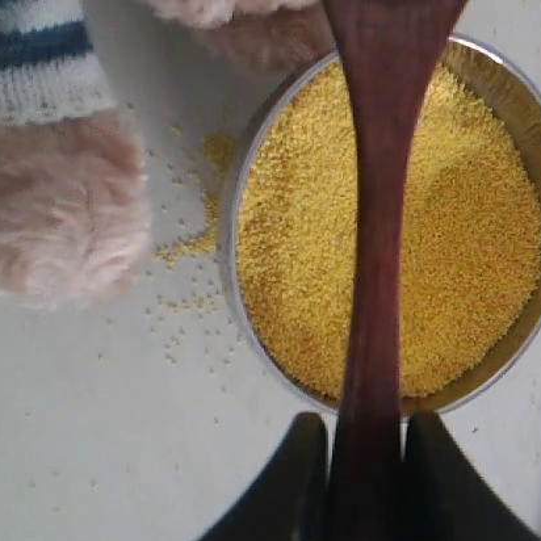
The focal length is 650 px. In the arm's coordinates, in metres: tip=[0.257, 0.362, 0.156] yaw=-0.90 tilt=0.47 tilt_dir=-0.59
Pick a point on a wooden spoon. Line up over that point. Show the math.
Wooden spoon: at (390, 40)
Going straight down, the gripper lands at: (184, 284)
Offset right in the picture ≈ 0.003 m
Offset up in the picture ≈ 0.074 m
Picture right, in the arm's axes = (cos(yaw), sin(yaw)) = (cos(-0.90), sin(-0.90)) = (0.622, -0.783)
Picture up, in the arm's axes = (-sin(yaw), cos(yaw)) = (0.783, 0.622)
Move = offset right × picture right + offset up × picture up = 0.003 × (0.622, -0.783) + 0.074 × (0.783, 0.622) = (0.060, 0.044) m
New position = tip + move = (0.257, 0.362) + (0.060, 0.044) = (0.317, 0.406) m
Length of the move = √(0.060² + 0.044²) = 0.074 m
Lined up before moving (within 0.02 m)? 0.074 ≥ 0.02, so no
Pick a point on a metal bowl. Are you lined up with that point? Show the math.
Metal bowl: at (481, 66)
Going straight down, the gripper lands at: (184, 284)
Offset right in the picture ≈ 0.095 m
Offset up in the picture ≈ 0.086 m
Picture right, in the arm's axes = (cos(yaw), sin(yaw)) = (cos(-0.90), sin(-0.90)) = (0.622, -0.783)
Picture up, in the arm's axes = (-sin(yaw), cos(yaw)) = (0.783, 0.622)
Move = offset right × picture right + offset up × picture up = 0.095 × (0.622, -0.783) + 0.086 × (0.783, 0.622) = (0.126, -0.021) m
New position = tip + move = (0.257, 0.362) + (0.126, -0.021) = (0.383, 0.341) m
Length of the move = √(0.126² + (-0.021)²) = 0.128 m
Lined up (within 0.02 m)? 0.128 ≥ 0.02, so no
